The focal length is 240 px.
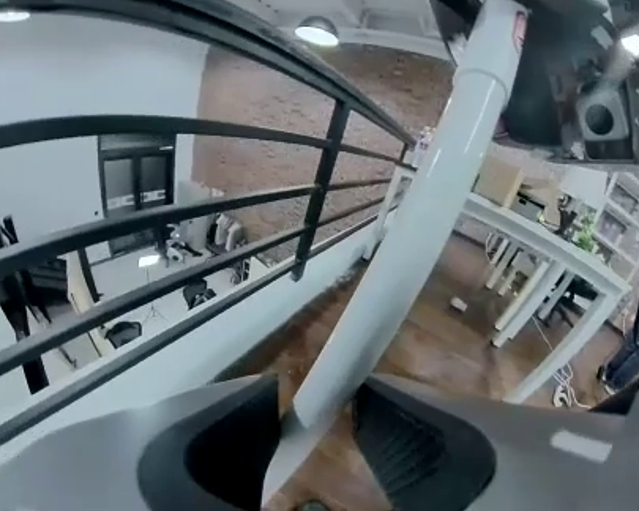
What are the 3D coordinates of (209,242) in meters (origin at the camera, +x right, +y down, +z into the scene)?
(-2.998, -0.378, 6.085)

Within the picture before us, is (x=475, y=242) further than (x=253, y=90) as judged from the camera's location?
No

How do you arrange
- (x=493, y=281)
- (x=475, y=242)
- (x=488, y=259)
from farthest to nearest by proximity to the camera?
(x=475, y=242)
(x=488, y=259)
(x=493, y=281)

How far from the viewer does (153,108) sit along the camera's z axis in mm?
4127

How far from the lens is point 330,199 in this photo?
431.6cm

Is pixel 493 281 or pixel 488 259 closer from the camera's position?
pixel 493 281

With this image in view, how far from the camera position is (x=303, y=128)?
160.28 inches

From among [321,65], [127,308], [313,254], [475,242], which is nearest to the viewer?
[127,308]

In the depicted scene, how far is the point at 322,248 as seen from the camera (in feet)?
4.243

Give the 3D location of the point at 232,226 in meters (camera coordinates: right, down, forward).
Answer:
(-1.994, -0.683, 5.255)

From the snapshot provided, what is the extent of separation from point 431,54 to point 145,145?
239.16 inches

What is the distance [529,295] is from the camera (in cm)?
124.6

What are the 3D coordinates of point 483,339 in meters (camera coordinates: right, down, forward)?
(1.037, 0.525, 1.288)

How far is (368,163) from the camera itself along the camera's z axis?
374.3cm

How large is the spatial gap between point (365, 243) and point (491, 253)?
2534 millimetres

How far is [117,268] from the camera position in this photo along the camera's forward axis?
4577 millimetres

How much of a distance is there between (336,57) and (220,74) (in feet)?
9.912

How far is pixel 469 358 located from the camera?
110.9cm

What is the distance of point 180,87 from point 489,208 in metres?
6.532

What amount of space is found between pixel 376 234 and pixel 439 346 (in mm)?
867

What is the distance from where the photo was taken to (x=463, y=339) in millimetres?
1243

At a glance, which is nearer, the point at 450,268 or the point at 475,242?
the point at 450,268

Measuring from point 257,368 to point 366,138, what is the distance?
3771mm
